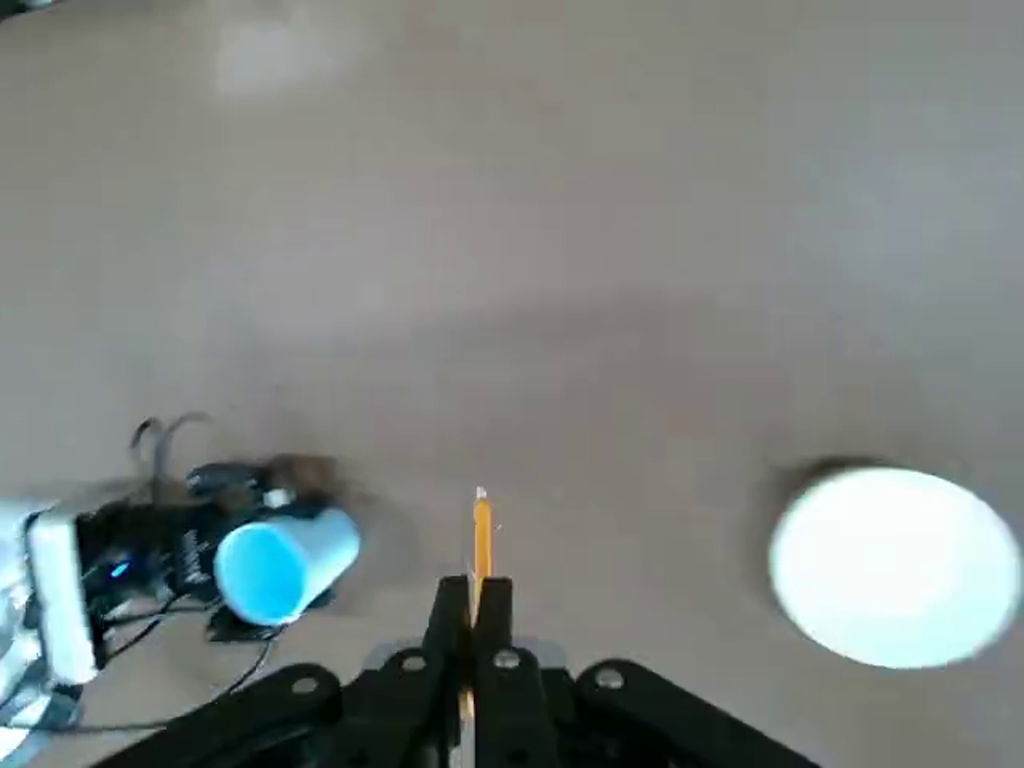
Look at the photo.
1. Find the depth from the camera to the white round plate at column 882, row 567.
15.0 inches
